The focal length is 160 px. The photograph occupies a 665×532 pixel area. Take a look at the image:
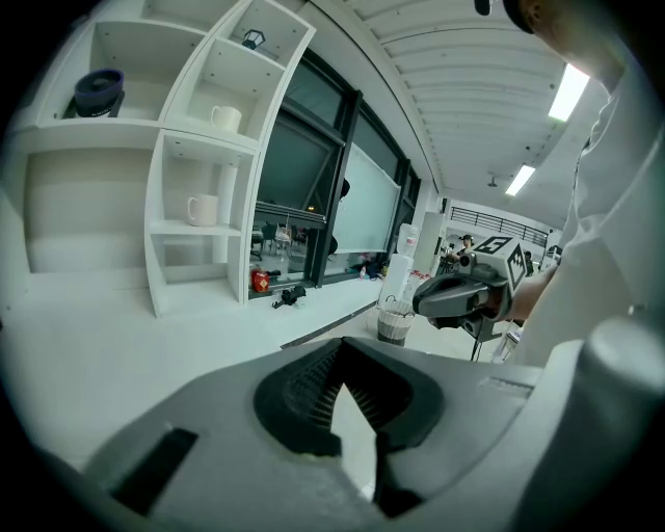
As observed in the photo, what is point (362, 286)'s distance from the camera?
2.063 metres

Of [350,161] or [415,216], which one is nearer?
[350,161]

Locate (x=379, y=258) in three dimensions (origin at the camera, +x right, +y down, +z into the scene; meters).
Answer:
(0.855, -0.118, 2.925)

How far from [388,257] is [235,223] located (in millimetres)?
2793

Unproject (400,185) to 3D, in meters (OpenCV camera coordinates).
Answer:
(1.212, -1.464, 2.603)

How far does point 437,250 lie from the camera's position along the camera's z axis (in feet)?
10.804

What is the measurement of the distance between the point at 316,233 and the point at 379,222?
1.322m

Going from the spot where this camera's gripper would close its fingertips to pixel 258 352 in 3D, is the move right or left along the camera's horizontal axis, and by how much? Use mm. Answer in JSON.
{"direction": "left", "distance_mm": 198}

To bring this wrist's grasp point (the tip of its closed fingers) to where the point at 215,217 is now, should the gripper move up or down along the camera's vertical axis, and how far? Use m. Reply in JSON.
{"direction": "up", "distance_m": 0.200}

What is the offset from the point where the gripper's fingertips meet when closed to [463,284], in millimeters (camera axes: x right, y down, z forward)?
(176, -25, 76)

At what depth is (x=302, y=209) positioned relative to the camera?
1.384 metres

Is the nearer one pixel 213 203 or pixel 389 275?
pixel 213 203

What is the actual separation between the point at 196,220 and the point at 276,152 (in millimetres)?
1000

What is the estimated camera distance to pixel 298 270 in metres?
1.711

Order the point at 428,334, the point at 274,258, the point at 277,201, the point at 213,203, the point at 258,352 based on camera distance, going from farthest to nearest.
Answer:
the point at 428,334 → the point at 274,258 → the point at 277,201 → the point at 213,203 → the point at 258,352

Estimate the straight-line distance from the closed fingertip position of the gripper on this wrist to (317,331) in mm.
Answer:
1420

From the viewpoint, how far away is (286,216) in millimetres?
1188

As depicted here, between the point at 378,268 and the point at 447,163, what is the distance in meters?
2.653

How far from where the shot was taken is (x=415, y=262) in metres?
3.357

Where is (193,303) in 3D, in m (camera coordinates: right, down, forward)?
(-0.468, 0.131, 0.408)

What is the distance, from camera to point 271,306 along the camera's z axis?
1152mm

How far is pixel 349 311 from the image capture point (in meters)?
1.784

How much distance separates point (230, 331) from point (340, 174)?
149.1cm

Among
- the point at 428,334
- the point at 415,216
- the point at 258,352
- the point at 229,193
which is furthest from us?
the point at 415,216

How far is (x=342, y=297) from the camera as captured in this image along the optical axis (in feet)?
5.358

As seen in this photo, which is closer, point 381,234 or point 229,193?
point 229,193

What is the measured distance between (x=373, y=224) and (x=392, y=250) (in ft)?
2.918
